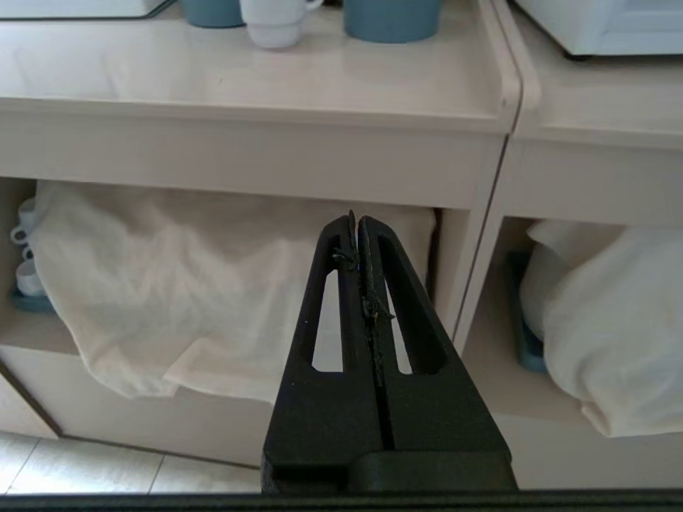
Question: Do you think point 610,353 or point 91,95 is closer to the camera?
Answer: Point 91,95.

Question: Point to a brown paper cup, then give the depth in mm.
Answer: Not in the image.

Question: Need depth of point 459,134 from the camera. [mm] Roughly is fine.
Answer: Approximately 419 millimeters.

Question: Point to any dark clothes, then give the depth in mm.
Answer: Dark clothes not found.

